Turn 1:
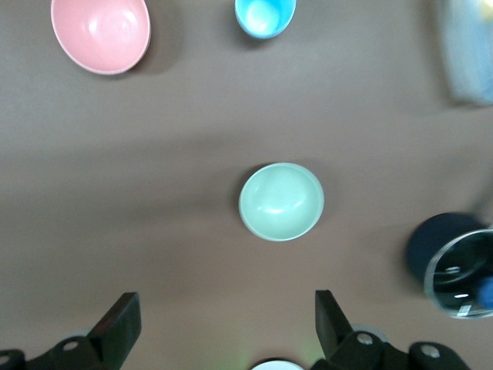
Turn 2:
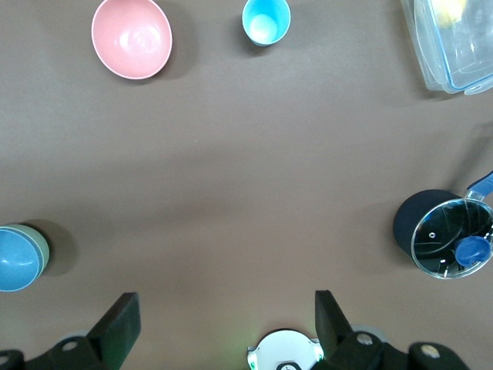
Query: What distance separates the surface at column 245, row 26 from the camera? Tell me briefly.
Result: The depth is 502 mm.
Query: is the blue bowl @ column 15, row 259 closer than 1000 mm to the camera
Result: Yes.
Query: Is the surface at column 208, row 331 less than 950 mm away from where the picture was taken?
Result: Yes.
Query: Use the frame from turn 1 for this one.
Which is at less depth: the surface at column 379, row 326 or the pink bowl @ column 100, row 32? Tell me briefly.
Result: The closer one is the pink bowl @ column 100, row 32.
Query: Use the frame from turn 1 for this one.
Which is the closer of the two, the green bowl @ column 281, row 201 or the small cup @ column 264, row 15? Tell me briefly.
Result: Should be the small cup.
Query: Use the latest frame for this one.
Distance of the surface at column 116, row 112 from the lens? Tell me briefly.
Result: Roughly 584 mm from the viewpoint.
